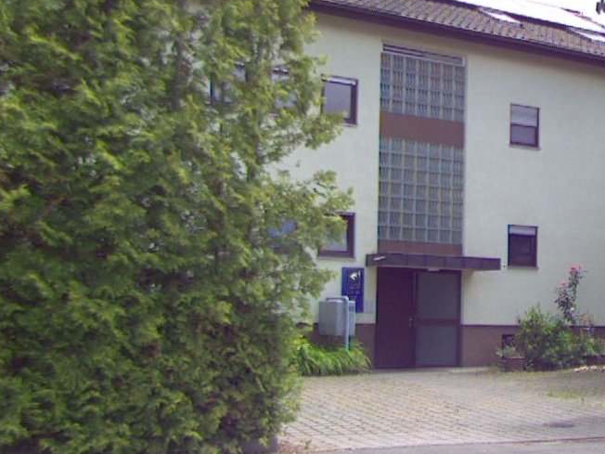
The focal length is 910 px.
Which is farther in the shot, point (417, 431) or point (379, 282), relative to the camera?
point (379, 282)

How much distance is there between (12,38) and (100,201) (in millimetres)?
1628

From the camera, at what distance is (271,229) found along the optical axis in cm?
961

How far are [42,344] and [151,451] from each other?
135cm

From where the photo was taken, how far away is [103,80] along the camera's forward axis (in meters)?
8.46

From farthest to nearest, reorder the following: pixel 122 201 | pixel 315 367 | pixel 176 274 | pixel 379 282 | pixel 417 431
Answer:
pixel 379 282 → pixel 315 367 → pixel 417 431 → pixel 176 274 → pixel 122 201

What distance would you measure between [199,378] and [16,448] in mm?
1615

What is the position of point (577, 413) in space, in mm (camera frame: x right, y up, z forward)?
(3777, -2478, 12142)

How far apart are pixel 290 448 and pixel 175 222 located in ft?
7.99

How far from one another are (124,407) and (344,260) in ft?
37.3

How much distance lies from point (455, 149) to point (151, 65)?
12801 millimetres

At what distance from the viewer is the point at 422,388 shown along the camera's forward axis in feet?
48.9

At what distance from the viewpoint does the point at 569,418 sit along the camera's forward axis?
1173 centimetres

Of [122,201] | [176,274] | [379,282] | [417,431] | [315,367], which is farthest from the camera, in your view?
[379,282]

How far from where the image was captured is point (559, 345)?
20269 millimetres

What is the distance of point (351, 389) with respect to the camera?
1461cm

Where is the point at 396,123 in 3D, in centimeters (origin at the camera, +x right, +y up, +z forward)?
(210, 221, 2037)

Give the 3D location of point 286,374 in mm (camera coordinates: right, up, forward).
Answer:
(-144, -1417, 9296)

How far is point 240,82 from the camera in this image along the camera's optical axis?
10.2 m

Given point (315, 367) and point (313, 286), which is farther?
point (315, 367)

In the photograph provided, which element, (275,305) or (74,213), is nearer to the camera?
(74,213)

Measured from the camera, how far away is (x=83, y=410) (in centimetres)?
859

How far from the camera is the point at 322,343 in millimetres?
18439
